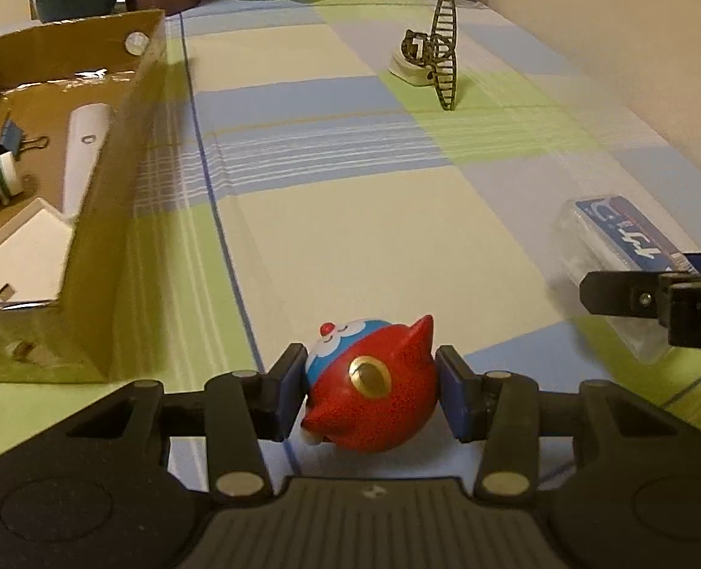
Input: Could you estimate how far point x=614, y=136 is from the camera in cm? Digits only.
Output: 38
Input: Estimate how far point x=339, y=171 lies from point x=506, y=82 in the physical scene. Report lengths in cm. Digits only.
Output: 24
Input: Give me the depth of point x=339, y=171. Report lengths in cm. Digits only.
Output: 31
